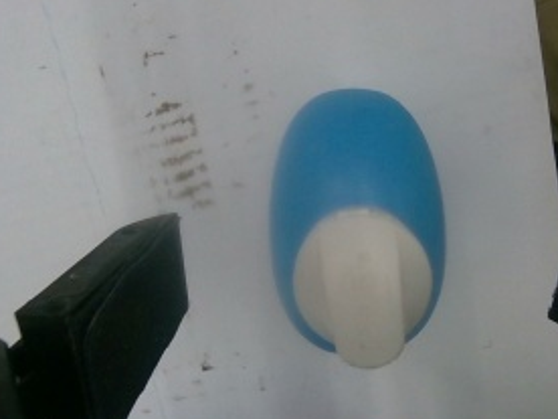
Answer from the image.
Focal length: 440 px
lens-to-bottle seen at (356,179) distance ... 11.0 centimeters
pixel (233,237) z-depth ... 30.1 centimeters
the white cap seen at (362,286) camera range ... 9.2 centimeters
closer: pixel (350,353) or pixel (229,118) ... pixel (350,353)
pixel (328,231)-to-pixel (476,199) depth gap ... 17.4 centimeters
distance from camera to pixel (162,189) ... 30.3 centimeters
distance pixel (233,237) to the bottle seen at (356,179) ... 19.9 centimeters
